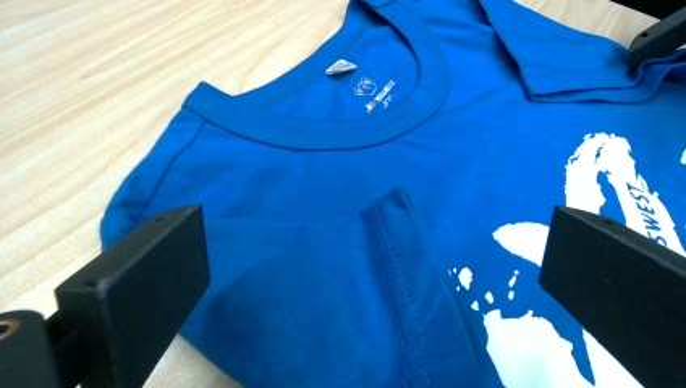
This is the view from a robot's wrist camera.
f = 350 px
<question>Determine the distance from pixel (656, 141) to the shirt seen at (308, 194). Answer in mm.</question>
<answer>184 mm</answer>
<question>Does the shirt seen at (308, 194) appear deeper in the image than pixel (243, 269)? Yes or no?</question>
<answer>yes</answer>
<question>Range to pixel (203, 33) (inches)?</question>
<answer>7.8 in</answer>
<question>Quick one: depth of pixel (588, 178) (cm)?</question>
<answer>16.3 cm</answer>
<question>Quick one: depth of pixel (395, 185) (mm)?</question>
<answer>149 mm</answer>
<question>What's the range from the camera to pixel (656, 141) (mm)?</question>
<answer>182 mm</answer>
